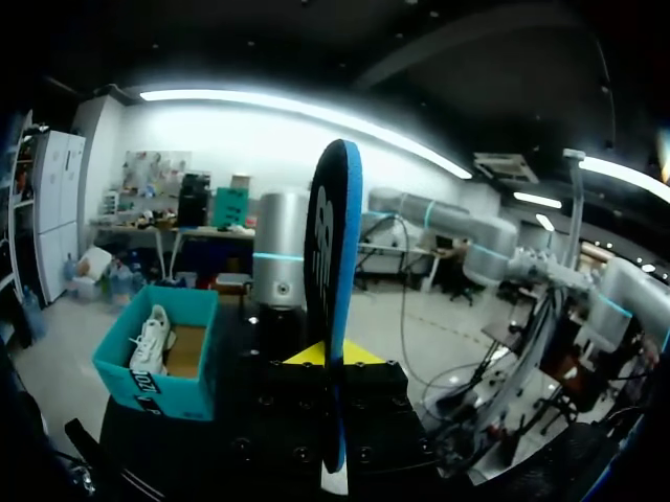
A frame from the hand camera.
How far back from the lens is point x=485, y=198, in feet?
13.0
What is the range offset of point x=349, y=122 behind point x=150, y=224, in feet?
2.6
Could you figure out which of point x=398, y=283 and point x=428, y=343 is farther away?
point x=398, y=283
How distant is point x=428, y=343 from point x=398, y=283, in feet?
6.2
